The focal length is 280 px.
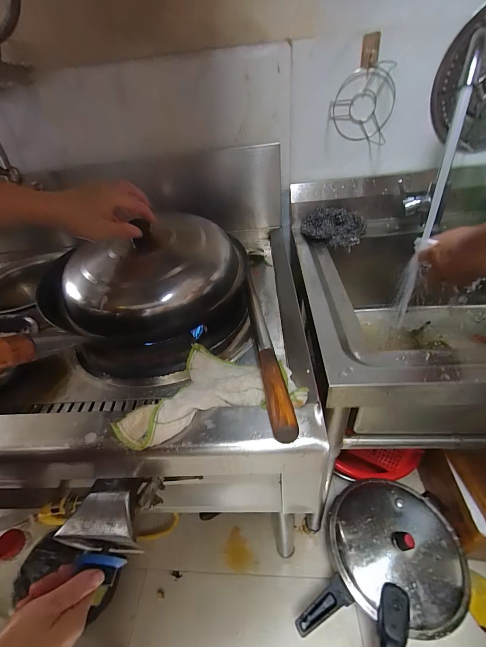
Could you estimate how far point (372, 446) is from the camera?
1.804ft

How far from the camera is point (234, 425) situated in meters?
0.327

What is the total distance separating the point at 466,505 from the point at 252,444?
0.792 m

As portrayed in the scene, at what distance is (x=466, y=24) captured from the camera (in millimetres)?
550

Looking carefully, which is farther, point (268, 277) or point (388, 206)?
point (388, 206)

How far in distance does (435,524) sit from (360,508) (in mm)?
174

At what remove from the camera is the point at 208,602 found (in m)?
0.800

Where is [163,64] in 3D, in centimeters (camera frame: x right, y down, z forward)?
(-18.0, -58.8, 64.2)

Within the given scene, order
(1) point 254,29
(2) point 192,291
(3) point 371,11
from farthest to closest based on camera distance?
(1) point 254,29 > (3) point 371,11 > (2) point 192,291

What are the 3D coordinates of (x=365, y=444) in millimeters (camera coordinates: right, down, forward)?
(238, 235, 551)

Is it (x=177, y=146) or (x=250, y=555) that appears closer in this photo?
(x=177, y=146)

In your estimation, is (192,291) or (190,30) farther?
(190,30)

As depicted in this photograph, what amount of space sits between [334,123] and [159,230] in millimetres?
517

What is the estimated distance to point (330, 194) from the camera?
2.441ft

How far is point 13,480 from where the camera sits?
470mm

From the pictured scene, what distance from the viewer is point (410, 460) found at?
32.72 inches

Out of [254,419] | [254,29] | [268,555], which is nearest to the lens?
[254,419]

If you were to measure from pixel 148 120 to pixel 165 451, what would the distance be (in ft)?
2.633

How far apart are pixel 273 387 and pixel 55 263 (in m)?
0.733

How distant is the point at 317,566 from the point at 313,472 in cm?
74.2

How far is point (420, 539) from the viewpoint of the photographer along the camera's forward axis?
688mm

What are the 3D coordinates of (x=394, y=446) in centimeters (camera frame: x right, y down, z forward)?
(29.4, 23.8, 54.7)

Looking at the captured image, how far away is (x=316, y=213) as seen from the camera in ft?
2.425
